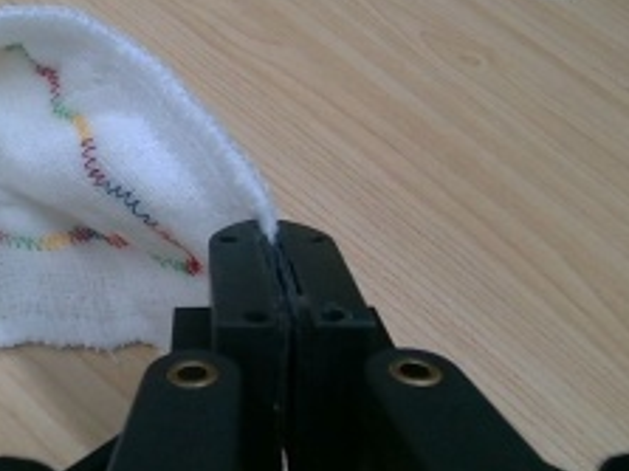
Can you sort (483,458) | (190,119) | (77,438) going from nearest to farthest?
1. (483,458)
2. (190,119)
3. (77,438)

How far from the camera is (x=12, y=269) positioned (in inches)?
6.00

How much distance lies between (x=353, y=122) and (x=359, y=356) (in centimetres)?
16.2

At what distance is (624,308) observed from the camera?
0.730 feet

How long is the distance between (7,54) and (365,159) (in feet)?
0.42

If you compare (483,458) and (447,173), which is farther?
(447,173)

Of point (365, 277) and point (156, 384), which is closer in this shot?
point (156, 384)

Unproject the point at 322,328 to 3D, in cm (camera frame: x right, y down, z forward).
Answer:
(0.1, 1.2, 7.8)

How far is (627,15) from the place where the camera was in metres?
0.33

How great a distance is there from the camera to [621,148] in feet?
0.89

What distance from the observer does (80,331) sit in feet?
0.50

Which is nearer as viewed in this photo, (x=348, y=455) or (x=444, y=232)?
(x=348, y=455)

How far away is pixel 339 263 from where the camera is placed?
0.312ft

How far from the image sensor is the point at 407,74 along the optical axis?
0.26 metres

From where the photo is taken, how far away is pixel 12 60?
5.09 inches

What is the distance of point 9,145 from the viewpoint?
0.13m

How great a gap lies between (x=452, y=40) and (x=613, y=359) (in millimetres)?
144

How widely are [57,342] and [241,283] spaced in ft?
0.28

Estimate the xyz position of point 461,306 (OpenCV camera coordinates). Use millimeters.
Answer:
(45, 22, 201)

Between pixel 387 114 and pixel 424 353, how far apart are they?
0.570ft

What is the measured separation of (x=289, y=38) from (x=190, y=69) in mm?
47

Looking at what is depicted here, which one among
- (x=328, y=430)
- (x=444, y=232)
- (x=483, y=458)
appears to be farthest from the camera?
(x=444, y=232)

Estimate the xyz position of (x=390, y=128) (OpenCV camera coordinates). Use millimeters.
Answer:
(27, -40, 235)
